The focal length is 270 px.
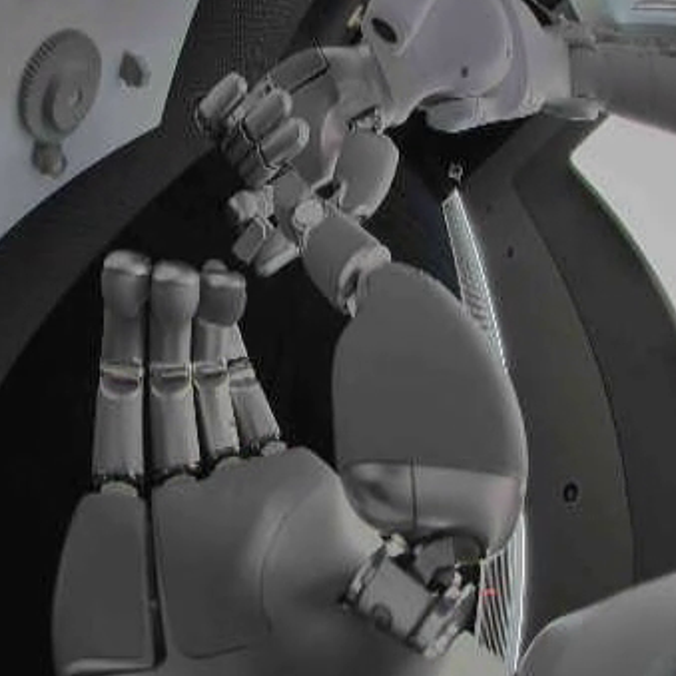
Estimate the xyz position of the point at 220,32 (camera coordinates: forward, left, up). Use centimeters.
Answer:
(20.9, 12.7, 28.8)

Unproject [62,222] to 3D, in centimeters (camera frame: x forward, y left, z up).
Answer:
(14.4, 24.2, 7.7)

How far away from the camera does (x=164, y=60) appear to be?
0.154 meters

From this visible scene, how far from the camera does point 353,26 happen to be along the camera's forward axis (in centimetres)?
112.2

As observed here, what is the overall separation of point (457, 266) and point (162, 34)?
2563mm

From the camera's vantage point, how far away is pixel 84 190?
15.5 cm

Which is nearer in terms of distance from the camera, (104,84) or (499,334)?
(104,84)

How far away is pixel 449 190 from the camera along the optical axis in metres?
2.634

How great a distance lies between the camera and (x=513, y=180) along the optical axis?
202.8 centimetres

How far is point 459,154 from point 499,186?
49.2 cm

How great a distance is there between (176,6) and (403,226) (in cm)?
182.5

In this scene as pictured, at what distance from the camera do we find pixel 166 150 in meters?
0.275

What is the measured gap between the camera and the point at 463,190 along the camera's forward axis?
2.526m

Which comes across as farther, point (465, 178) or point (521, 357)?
point (465, 178)

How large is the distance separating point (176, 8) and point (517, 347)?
7.018 ft

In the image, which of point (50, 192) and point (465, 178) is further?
point (465, 178)

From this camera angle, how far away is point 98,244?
23.1 cm

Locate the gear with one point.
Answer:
(62, 84)
